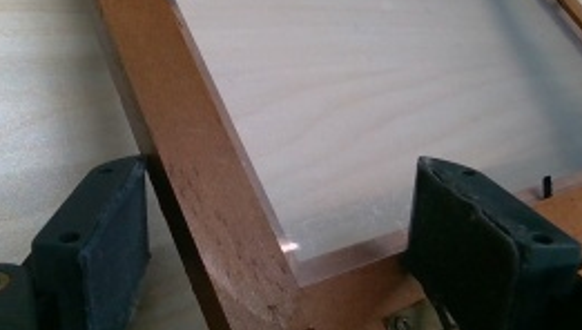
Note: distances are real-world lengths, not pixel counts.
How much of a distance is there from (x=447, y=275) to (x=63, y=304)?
63mm

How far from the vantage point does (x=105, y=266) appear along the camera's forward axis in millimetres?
67

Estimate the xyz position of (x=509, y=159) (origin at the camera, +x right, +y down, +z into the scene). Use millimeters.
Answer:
(100, -3, 234)

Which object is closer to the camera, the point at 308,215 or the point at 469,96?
the point at 308,215

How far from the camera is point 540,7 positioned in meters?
0.264

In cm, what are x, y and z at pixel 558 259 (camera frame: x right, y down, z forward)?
(3.7, 1.3, 7.1)

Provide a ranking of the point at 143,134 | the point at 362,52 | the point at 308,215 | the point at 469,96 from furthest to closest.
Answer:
the point at 469,96
the point at 362,52
the point at 308,215
the point at 143,134

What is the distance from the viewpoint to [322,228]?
15.7 cm

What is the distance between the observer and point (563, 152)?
0.259 metres

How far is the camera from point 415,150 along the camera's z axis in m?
0.200

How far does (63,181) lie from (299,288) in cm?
6.7

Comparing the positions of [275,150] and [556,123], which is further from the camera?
[556,123]

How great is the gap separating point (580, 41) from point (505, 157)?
0.241ft

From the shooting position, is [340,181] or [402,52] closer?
[340,181]

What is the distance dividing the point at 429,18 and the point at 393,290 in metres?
0.182

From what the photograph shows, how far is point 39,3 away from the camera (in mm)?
131

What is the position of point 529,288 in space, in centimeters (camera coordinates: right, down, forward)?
(3.3, 1.8, 7.2)

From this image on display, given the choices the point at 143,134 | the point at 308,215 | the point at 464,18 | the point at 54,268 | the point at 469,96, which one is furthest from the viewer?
the point at 464,18

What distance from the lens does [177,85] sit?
0.337 ft

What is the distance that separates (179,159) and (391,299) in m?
0.050

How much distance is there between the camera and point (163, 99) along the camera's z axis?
99 millimetres

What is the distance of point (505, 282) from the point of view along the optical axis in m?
0.073

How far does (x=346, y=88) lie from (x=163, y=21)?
0.095 metres
